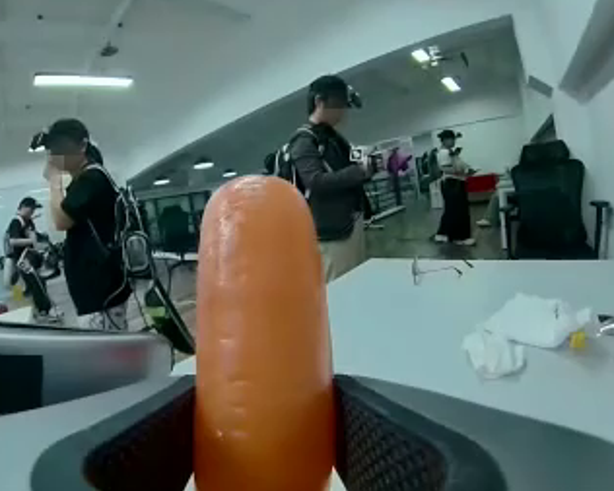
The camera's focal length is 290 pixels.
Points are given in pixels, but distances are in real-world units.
> How much is the distance from the spot at pixel (214, 68) to the spot at pixel (261, 394)?
Roughly 4.42 m
> What depth does the camera see the spot at pixel (100, 12) at?
Roughly 2.20 m
> depth of the spot at pixel (261, 394)
Roughly 0.08 m
> How far from the camera would you say the spot at pixel (57, 144) is?
Roughly 0.87 m
> Estimate depth: the spot at pixel (70, 20).
Roughly 2.12 m
> What's the range from the camera to the spot at pixel (214, 68)?
Roughly 3.52 m
> Taking depth into account, what's the distance between the spot at pixel (57, 144) and the spot at pixel (494, 237)?
Roughly 4.12 m
> Estimate how far from the lens the spot at pixel (282, 377) is.
Roughly 0.08 m
